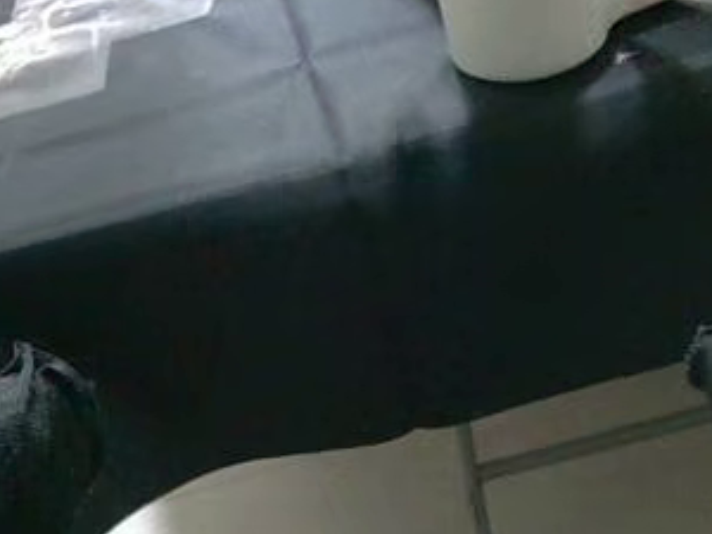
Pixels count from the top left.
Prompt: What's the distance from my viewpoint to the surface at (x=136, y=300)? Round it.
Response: Estimated at 29 cm.

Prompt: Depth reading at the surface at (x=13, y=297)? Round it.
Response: I'd say 29 cm.

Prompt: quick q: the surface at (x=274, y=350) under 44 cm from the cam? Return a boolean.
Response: True

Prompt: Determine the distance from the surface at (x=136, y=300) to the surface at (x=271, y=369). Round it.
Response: Around 5 cm, point to point.

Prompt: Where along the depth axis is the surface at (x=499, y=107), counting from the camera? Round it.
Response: Its depth is about 29 cm.

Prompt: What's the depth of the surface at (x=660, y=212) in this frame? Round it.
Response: That's 28 cm.

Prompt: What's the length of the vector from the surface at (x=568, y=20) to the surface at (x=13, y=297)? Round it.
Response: Around 19 cm.

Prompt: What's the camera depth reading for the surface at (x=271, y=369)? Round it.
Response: Somewhere near 30 cm.

